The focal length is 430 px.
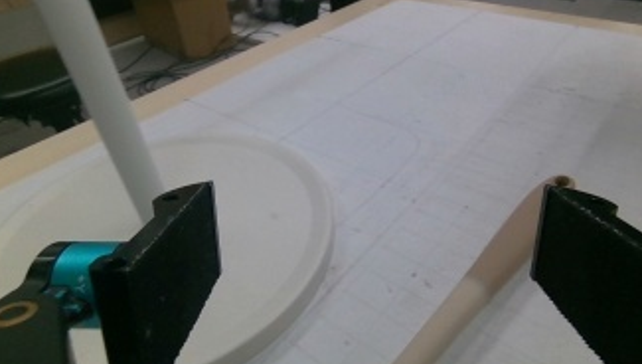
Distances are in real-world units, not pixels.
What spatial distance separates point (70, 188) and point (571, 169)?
0.35m

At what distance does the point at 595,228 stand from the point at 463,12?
0.57m

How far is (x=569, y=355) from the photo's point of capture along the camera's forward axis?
0.623 ft

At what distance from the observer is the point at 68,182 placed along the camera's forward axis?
0.30 meters

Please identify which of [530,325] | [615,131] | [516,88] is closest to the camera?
[530,325]

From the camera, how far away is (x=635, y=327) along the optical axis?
0.07 m

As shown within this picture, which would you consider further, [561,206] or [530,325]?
[530,325]

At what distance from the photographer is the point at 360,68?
1.491 feet

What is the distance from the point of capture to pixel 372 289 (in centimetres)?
22.7

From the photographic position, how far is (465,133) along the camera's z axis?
34.2cm

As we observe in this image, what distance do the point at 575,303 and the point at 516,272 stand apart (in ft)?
0.51

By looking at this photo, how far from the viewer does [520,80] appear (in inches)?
16.21

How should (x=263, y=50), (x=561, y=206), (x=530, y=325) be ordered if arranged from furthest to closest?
(x=263, y=50), (x=530, y=325), (x=561, y=206)

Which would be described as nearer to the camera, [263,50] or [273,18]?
[263,50]

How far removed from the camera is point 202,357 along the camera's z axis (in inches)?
7.50

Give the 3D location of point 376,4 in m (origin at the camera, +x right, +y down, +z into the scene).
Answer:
(0.086, -0.273, 0.663)

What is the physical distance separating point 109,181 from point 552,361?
286 millimetres

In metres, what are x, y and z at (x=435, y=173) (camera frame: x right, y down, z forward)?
(0.082, -0.006, 0.303)

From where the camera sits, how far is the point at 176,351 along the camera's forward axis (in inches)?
3.24

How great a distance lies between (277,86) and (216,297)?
0.869 feet

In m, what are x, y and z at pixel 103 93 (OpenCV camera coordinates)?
(-0.101, -0.041, 0.202)

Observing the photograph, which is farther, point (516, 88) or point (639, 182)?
point (516, 88)

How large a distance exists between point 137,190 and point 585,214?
21.5 centimetres
